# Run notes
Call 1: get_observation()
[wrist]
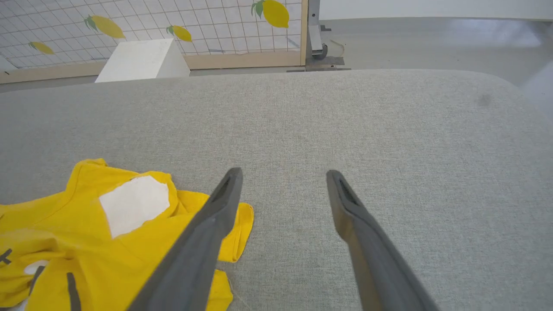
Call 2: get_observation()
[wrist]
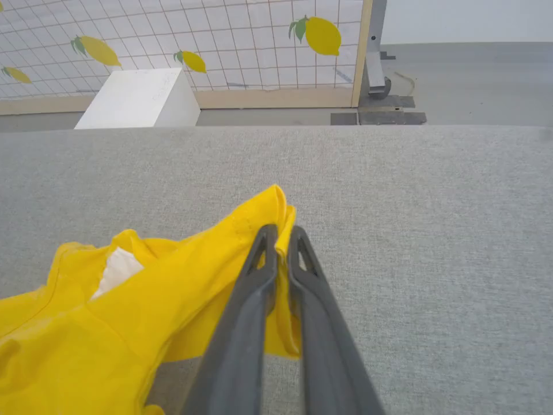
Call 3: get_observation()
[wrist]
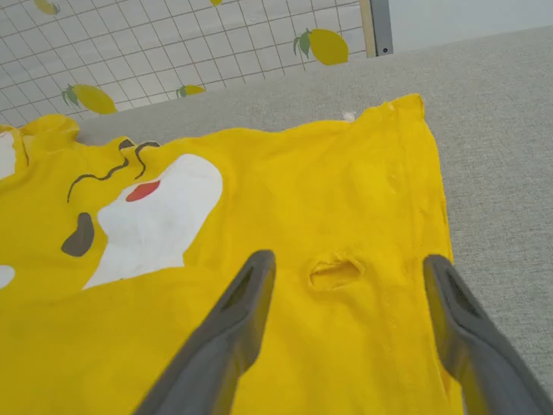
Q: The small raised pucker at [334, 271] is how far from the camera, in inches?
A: 6.8 inches.
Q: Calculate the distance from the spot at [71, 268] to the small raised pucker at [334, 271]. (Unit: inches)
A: 6.4 inches.
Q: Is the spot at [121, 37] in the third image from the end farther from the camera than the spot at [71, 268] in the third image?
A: Yes.
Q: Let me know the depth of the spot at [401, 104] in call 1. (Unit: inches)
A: 10.9 inches.
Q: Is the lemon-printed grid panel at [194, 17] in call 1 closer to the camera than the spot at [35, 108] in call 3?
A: Yes.
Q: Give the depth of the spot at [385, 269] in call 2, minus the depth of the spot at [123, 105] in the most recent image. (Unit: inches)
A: -31.9 inches.
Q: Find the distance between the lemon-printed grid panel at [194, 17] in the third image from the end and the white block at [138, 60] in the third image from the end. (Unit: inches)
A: 9.5 inches.
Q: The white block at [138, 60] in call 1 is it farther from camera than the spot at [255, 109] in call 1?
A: Yes.
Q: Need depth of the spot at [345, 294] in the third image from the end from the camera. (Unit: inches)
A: 6.8 inches.
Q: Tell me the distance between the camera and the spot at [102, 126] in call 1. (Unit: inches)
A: 11.0 inches.
